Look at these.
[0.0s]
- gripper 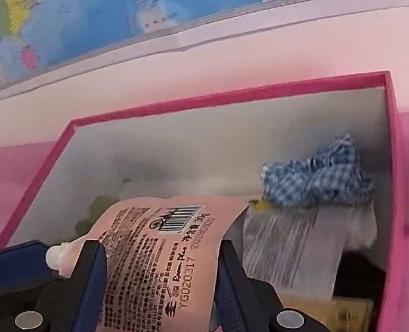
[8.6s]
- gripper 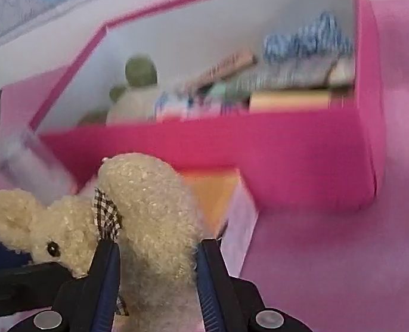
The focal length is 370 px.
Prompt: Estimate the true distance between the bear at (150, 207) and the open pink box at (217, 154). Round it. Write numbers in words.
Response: eleven centimetres

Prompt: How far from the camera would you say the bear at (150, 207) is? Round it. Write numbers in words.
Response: eleven centimetres

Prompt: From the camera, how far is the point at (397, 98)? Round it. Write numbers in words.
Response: twenty-six centimetres

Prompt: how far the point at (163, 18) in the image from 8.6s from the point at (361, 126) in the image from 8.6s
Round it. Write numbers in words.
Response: twenty-six centimetres

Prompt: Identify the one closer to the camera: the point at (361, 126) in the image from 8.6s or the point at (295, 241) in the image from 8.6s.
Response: the point at (361, 126) in the image from 8.6s

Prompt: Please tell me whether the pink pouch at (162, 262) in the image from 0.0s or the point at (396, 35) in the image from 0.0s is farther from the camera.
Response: the point at (396, 35) in the image from 0.0s

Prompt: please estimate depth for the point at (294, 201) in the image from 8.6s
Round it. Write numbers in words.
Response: twenty-three centimetres

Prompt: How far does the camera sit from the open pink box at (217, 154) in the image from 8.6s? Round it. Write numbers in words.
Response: twenty-two centimetres

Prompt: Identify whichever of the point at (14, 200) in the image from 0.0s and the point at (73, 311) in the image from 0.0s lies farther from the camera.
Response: the point at (14, 200) in the image from 0.0s

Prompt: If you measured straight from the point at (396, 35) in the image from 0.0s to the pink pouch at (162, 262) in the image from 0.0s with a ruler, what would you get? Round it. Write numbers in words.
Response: twenty centimetres

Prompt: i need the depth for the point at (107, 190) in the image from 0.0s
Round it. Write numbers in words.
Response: thirty-seven centimetres

